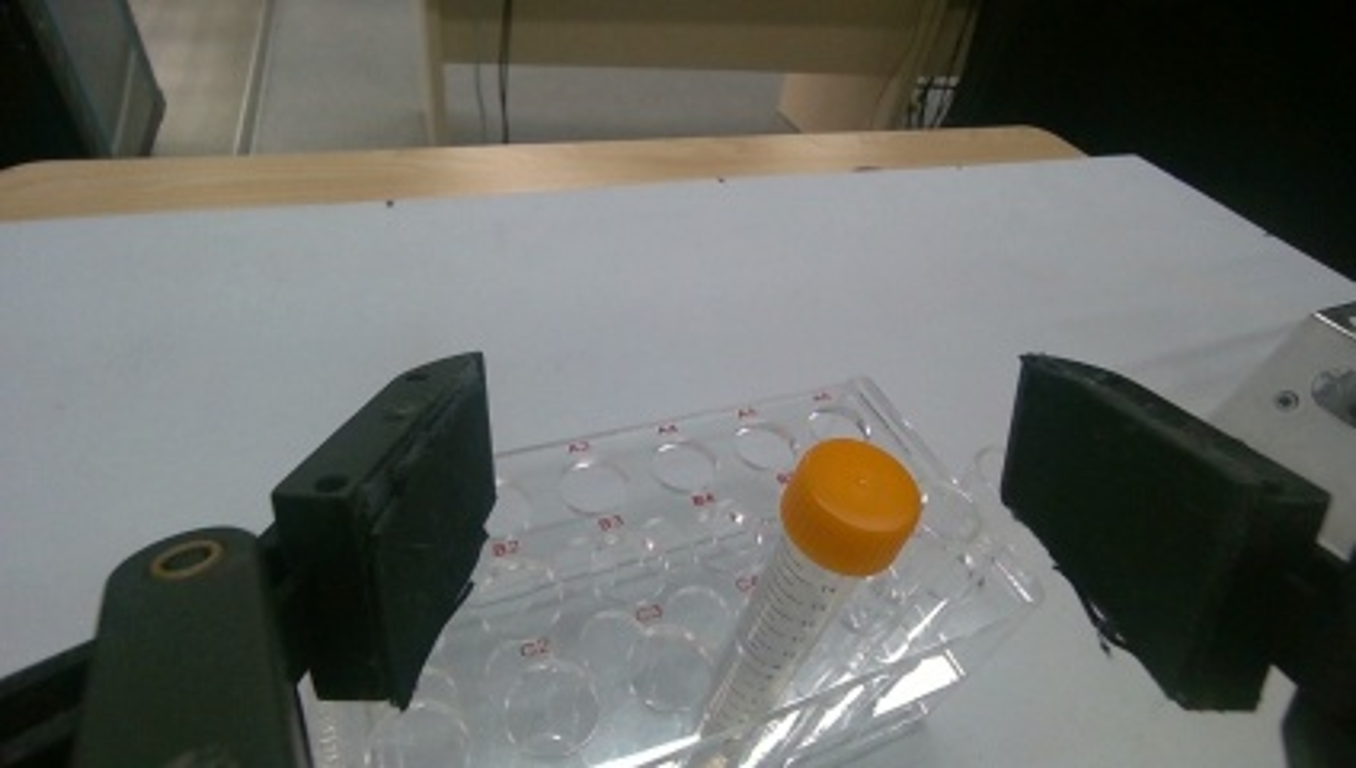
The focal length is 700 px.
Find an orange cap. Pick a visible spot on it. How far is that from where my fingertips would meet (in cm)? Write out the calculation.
Where the fingertips would meet: pixel (736, 430), depth ~ 11.4 cm
Orange cap: pixel (849, 500), depth ~ 11.0 cm
Forward = object depth - fingertip depth = 11.0 - 11.4 = -0.4 cm
Right of the fingertips ~ 1.8 cm
Down from the fingertips ~ 1.1 cm
Distance = sqrt(forward**2 + right**2 + down**2) = sqrt((-0.4)**2 + 1.8**2 + 1.1**2) = 2.1 cm
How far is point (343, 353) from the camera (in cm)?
28.6
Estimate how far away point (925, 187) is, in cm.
48.5
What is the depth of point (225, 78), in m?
1.959
